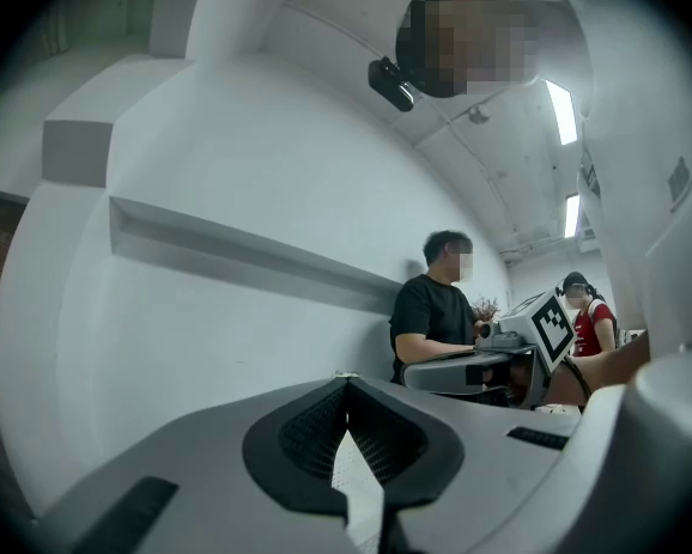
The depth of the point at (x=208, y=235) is 61.4 cm.
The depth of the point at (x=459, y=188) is 218.1 cm.
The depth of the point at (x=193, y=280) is 57.1 cm.
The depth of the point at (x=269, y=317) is 70.2 cm.
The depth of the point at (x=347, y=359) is 84.6 cm.
